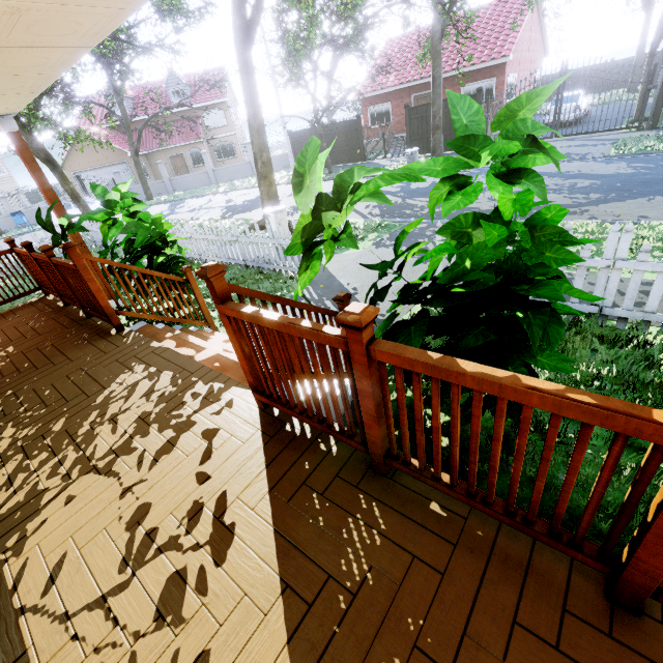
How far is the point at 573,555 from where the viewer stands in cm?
133

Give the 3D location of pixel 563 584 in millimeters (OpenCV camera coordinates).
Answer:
(958, 1048, 1371)

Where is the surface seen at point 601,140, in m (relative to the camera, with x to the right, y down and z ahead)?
(10.82, -7.67, 13.30)

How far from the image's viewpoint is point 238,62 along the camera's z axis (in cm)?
882

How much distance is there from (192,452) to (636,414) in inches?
94.7

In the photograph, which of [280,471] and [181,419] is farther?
[181,419]

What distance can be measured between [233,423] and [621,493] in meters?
2.82

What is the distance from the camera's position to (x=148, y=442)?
251 centimetres

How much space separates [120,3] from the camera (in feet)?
8.31

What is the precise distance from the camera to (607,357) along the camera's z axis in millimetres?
3471

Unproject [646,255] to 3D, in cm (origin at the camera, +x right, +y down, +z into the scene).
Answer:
(324, -78, 341)

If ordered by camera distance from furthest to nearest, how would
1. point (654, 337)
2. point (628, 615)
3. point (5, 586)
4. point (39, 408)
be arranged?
1. point (654, 337)
2. point (39, 408)
3. point (5, 586)
4. point (628, 615)

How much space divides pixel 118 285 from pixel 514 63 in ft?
84.5

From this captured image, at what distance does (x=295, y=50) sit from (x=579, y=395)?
47.6 ft

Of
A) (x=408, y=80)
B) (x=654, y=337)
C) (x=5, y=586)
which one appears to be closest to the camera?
(x=5, y=586)

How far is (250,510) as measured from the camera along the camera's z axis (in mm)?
1900

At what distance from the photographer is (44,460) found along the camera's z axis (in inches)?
101

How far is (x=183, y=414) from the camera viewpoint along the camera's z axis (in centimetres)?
270

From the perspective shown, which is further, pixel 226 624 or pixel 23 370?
pixel 23 370

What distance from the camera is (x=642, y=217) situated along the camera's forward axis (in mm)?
6758

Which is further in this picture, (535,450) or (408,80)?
(408,80)

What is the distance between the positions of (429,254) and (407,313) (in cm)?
287

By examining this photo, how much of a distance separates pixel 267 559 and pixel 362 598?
1.63 feet
